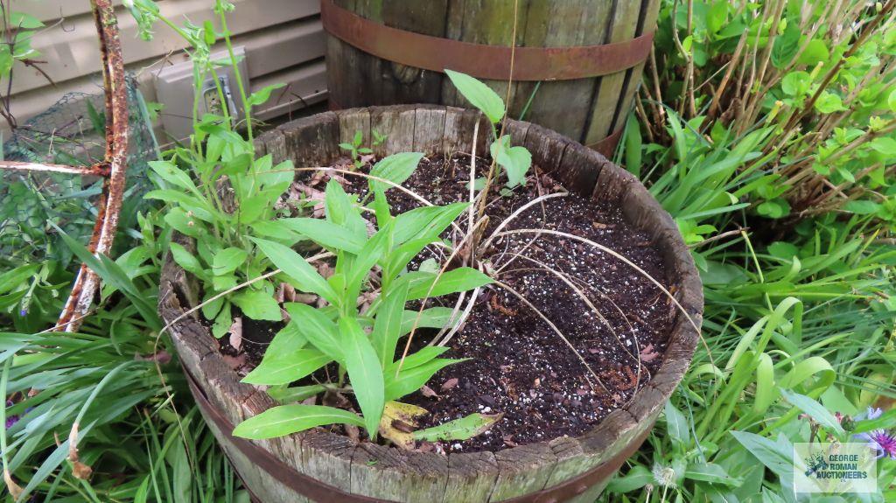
* **the broad green leaf located at [292, 421] real-world length (cm):** 11.7
* **width across the green leafy plant located at [344, 314] (cm):** 29.8
